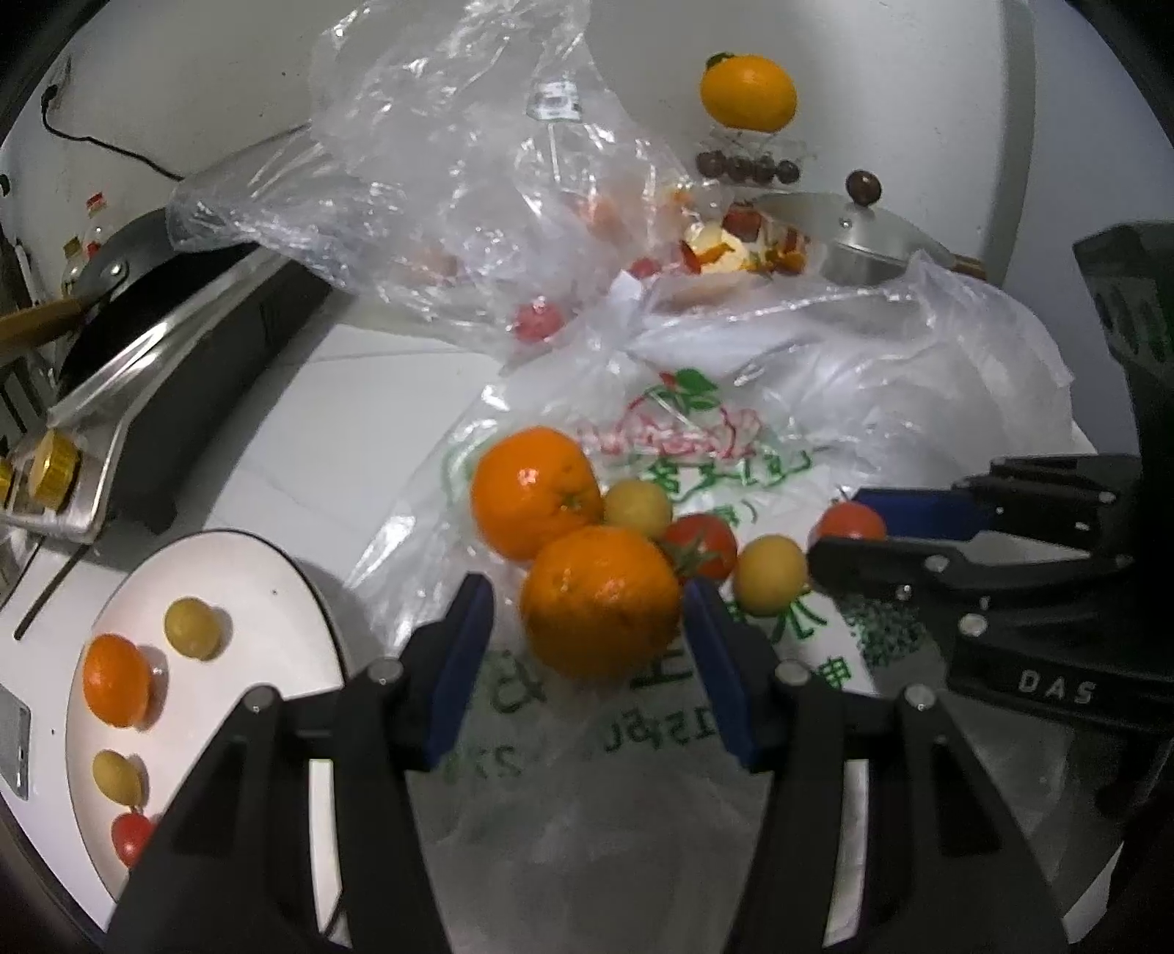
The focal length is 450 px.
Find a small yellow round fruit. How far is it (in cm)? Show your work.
Location: (637, 508)
Endpoints: (605, 495), (672, 518)
Size in the image = √((672 − 605)² + (518 − 495)²) = 71 px
Actual size ≈ 2.4 cm
Distance = focal length × actual size / size in the image = 450 × 2.4 / 71 = 15.2 cm
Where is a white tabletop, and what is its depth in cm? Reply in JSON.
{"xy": [345, 412], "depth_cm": 23.7}
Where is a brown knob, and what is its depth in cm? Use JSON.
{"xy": [862, 187], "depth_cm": 23.0}
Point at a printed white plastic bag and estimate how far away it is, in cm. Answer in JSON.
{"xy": [734, 454], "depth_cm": 17.9}
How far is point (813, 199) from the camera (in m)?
0.267
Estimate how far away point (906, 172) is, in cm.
41.5
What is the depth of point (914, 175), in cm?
41.6
